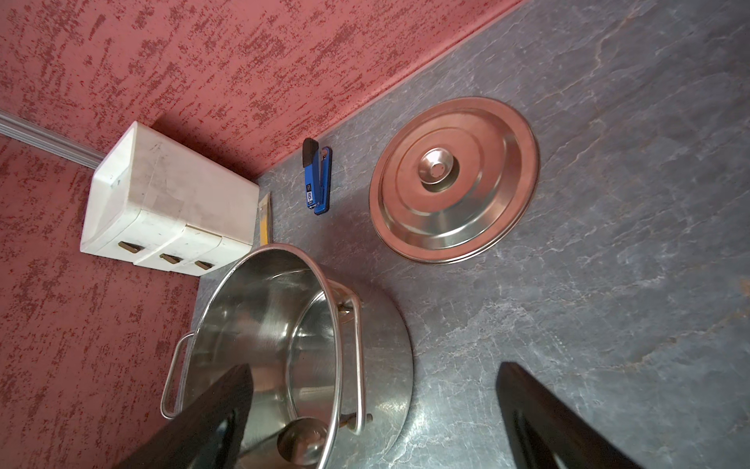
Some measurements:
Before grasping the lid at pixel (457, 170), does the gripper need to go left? no
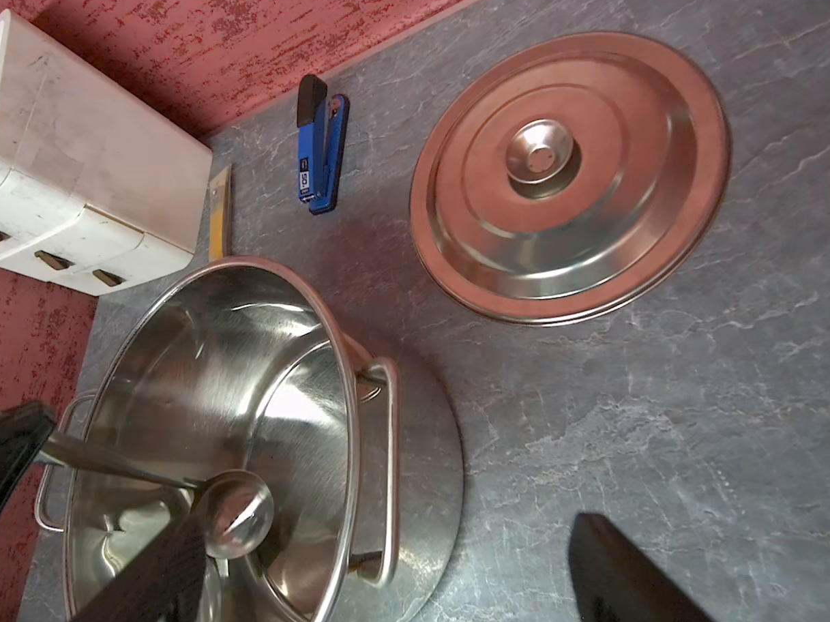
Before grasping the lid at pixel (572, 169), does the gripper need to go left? no
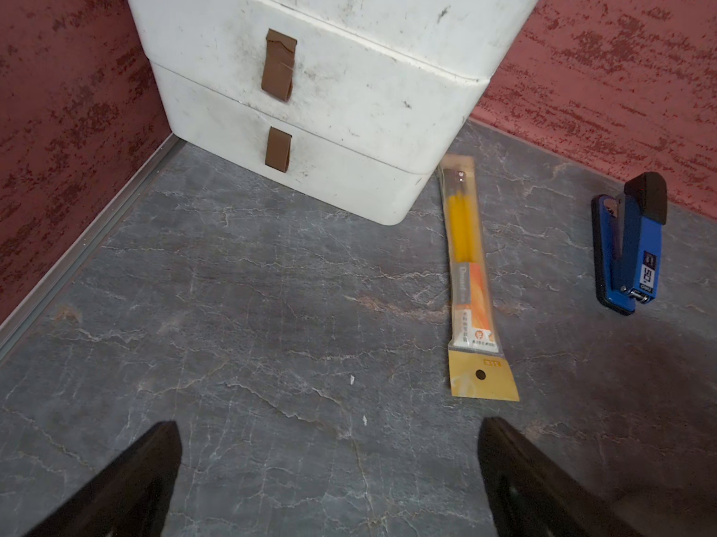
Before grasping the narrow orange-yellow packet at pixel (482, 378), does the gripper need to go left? no
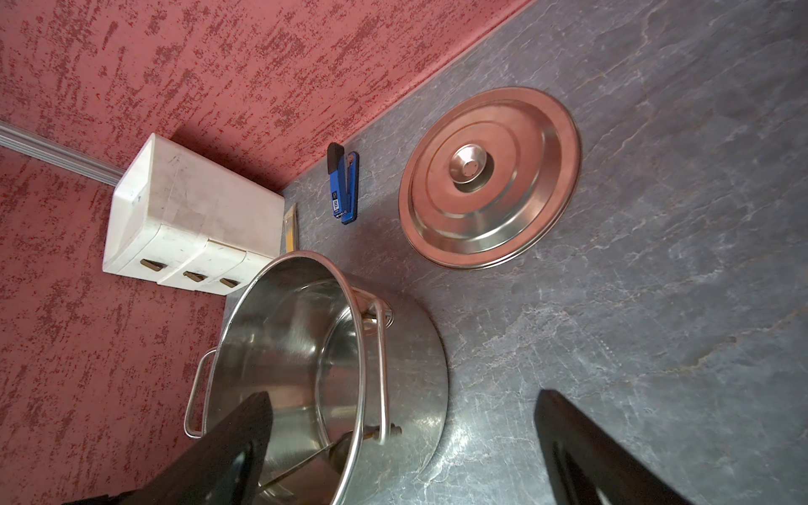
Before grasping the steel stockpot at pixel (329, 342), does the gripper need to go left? yes
